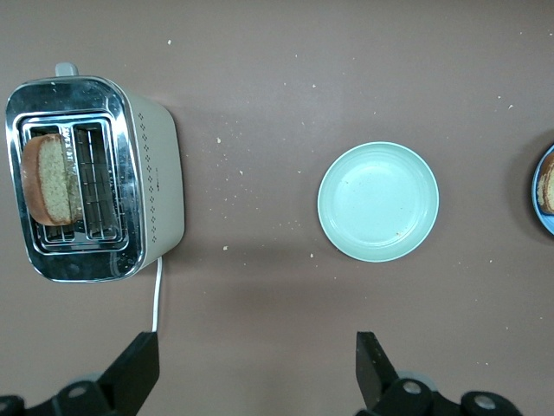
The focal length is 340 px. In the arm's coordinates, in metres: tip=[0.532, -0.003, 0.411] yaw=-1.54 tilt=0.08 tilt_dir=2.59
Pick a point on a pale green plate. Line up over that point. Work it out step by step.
Pale green plate: pixel (377, 198)
Going straight down, the gripper lands at: (284, 210)
Gap right in the image ≈ 0.157 m
Gap up in the image ≈ 0.018 m
Image right, in the arm's axes = (cos(yaw), sin(yaw)) = (cos(-1.54), sin(-1.54)) = (0.031, -1.000)
Image up, in the arm's axes = (-sin(yaw), cos(yaw)) = (1.000, 0.031)
Move = gap right · image right + gap up · image up = 0.157 · (0.031, -1.000) + 0.018 · (1.000, 0.031) = (0.023, -0.156) m
Target = tip + move = (0.532, -0.003) + (0.023, -0.156) = (0.555, -0.159) m
Length of the move = √(0.023² + (-0.156)²) = 0.158 m
Already lined up (within 0.02 m)? 0.158 ≥ 0.02, so no
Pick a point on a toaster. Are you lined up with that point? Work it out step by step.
Toaster: pixel (119, 145)
Going straight down, the gripper lands at: (284, 210)
Gap right in the image ≈ -0.186 m
Gap up in the image ≈ 0.107 m
Image right, in the arm's axes = (cos(yaw), sin(yaw)) = (cos(-1.54), sin(-1.54)) = (0.031, -1.000)
Image up, in the arm's axes = (-sin(yaw), cos(yaw)) = (1.000, 0.031)
Move = gap right · image right + gap up · image up = -0.186 · (0.031, -1.000) + 0.107 · (1.000, 0.031) = (0.101, 0.189) m
Target = tip + move = (0.532, -0.003) + (0.101, 0.189) = (0.633, 0.186) m
Length of the move = √(0.101² + 0.189²) = 0.214 m
Lined up (within 0.02 m)? 0.214 ≥ 0.02, so no
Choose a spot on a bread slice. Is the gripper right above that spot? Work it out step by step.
Bread slice: pixel (50, 185)
Going straight down, the gripper lands at: (284, 210)
Gap right in the image ≈ -0.250 m
Gap up in the image ≈ 0.063 m
Image right, in the arm's axes = (cos(yaw), sin(yaw)) = (cos(-1.54), sin(-1.54)) = (0.031, -1.000)
Image up, in the arm's axes = (-sin(yaw), cos(yaw)) = (1.000, 0.031)
Move = gap right · image right + gap up · image up = -0.250 · (0.031, -1.000) + 0.063 · (1.000, 0.031) = (0.055, 0.252) m
Target = tip + move = (0.532, -0.003) + (0.055, 0.252) = (0.587, 0.249) m
Length of the move = √(0.055² + 0.252²) = 0.258 m
Lined up (within 0.02 m)? 0.258 ≥ 0.02, so no
